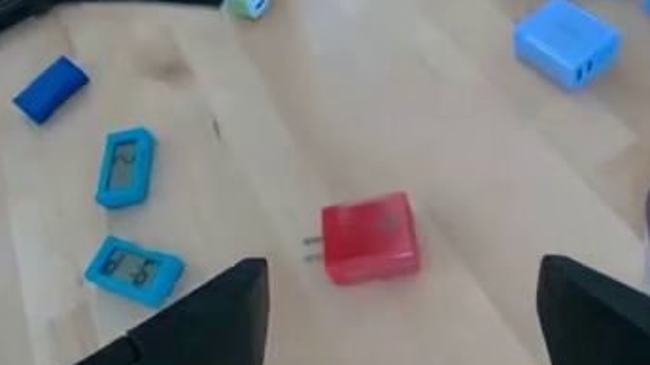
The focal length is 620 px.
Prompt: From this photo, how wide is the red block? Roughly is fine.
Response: Probably around 58 mm.

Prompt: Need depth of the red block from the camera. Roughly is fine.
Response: Close to 373 mm.

